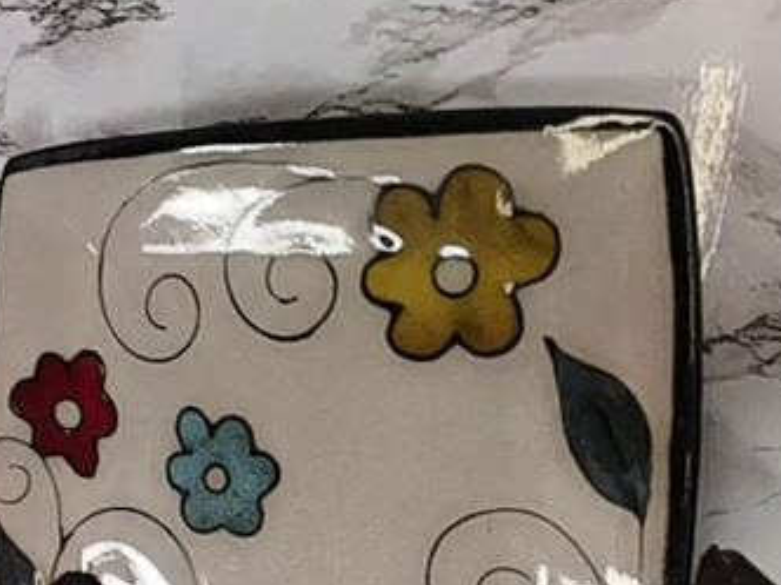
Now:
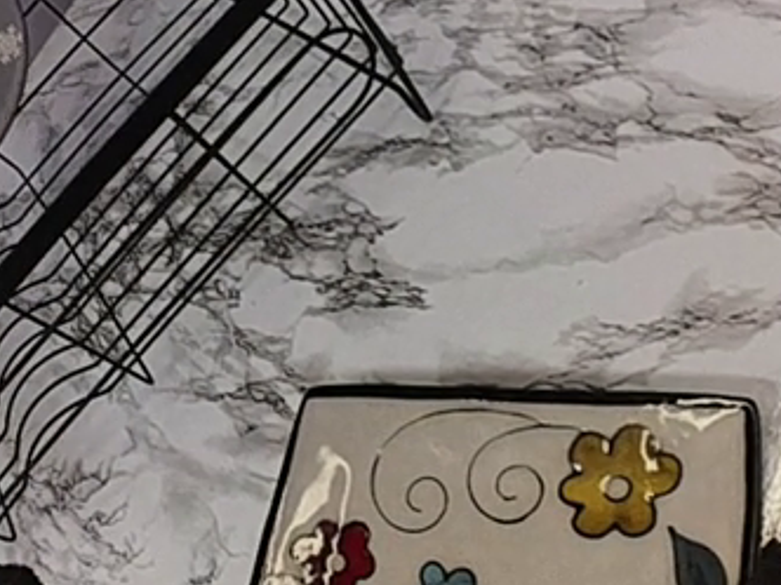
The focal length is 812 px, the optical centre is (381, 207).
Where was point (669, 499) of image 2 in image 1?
[541, 290]
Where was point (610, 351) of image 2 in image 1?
[431, 47]
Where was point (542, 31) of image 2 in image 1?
out of view
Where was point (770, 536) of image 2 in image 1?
[717, 344]
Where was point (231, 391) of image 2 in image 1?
out of view
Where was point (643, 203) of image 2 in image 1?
out of view
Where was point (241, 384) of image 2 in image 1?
out of view
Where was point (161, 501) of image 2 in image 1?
out of view
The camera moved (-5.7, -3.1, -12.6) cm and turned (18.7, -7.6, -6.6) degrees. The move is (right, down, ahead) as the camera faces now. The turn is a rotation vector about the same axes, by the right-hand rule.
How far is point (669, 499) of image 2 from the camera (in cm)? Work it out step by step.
In image 1: (541, 290)
Lens distortion: too large to triangulate
Depth by eye ~ 28.6 cm
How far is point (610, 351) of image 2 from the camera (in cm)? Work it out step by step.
In image 1: (431, 47)
Lens distortion: too large to triangulate
Depth by eye ~ 34.6 cm
